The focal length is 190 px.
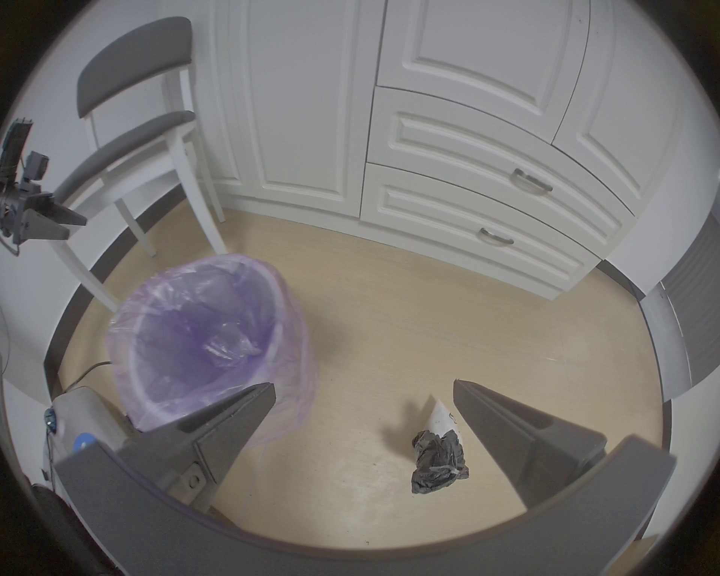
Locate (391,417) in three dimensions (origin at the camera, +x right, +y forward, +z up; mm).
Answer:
(66, 352, -264)

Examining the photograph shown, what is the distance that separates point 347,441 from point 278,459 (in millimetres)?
141

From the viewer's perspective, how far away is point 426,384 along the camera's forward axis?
0.396 meters

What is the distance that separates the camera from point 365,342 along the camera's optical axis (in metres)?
0.445

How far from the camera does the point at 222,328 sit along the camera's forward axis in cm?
29.1

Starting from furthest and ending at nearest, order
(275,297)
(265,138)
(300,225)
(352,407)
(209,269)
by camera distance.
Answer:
1. (300,225)
2. (265,138)
3. (352,407)
4. (209,269)
5. (275,297)

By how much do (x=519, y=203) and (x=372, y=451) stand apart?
64.5 cm

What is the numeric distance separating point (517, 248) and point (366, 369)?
0.540 meters

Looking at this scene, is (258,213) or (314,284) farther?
(258,213)

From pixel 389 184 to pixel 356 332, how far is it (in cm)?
38.3

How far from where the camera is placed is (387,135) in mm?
367

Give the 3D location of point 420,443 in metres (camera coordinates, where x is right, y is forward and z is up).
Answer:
(0.111, 0.288, -0.282)

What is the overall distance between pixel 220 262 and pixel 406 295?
44.4 centimetres

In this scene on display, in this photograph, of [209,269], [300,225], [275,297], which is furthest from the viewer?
[300,225]

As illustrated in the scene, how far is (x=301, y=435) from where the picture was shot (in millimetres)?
317

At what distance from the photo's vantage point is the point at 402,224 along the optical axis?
0.548m

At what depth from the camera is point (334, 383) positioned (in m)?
0.386

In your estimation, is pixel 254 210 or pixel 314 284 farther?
pixel 254 210

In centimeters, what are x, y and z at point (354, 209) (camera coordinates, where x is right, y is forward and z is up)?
(-1.4, 55.7, 23.7)

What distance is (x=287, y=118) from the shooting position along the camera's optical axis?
380 mm

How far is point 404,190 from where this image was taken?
0.464 meters

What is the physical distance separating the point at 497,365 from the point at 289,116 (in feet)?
2.749

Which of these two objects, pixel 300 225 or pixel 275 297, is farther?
pixel 300 225
